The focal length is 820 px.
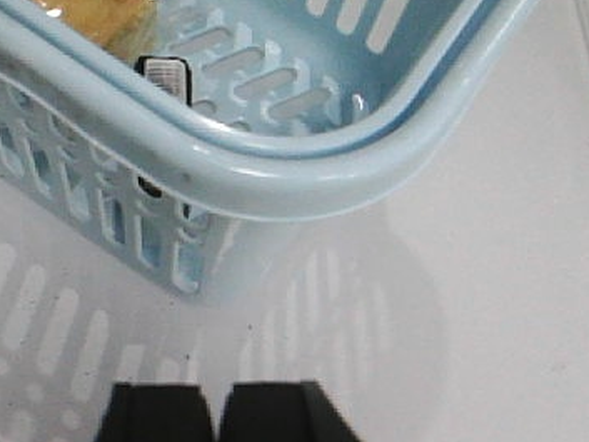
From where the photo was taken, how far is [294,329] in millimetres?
395

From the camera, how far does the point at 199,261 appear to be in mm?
335

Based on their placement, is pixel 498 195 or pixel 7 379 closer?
pixel 7 379

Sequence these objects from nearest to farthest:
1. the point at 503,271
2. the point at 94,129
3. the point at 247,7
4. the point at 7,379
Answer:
the point at 94,129
the point at 7,379
the point at 503,271
the point at 247,7

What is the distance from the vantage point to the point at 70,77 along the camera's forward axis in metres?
0.214

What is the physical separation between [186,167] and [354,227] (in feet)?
0.734

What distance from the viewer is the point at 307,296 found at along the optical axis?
404mm

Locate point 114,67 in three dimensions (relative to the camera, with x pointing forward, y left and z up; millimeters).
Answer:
(217, 48, 41)

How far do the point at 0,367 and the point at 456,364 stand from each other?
0.213 metres

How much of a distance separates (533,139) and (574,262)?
0.074 m

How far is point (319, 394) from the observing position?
0.109 meters

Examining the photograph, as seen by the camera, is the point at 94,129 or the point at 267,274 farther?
the point at 267,274

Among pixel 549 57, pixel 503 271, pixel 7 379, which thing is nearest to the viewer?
pixel 7 379

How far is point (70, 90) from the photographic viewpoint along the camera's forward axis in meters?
0.215

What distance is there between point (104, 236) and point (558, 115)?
10.54 inches

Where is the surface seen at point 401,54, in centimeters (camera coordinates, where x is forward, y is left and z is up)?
(42.1, -5.3, 8.3)

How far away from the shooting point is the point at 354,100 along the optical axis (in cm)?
45.2

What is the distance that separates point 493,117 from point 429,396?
0.167m

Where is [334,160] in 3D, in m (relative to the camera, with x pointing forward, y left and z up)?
(0.215, -0.010, 0.016)

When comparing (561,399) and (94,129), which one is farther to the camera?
(561,399)

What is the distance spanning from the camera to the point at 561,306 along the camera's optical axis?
42.9 cm

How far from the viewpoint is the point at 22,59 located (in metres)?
0.216

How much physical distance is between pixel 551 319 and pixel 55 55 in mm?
297
